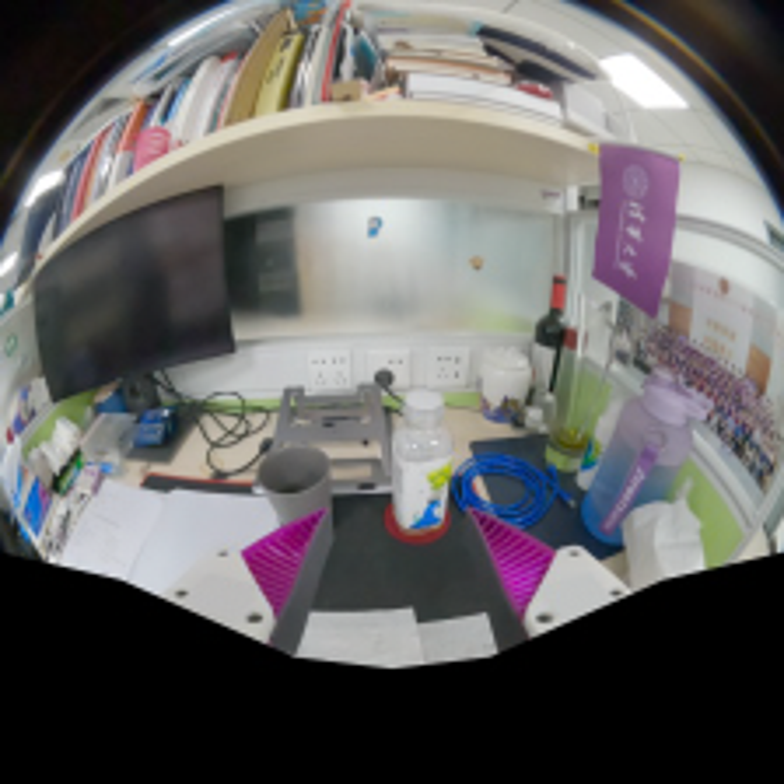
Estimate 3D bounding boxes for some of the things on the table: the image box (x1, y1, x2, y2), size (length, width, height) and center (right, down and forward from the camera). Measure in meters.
1. gray cup: [252, 448, 332, 525], [0.085, 0.082, 0.104], [-0.111, 0.131, 0.340] m

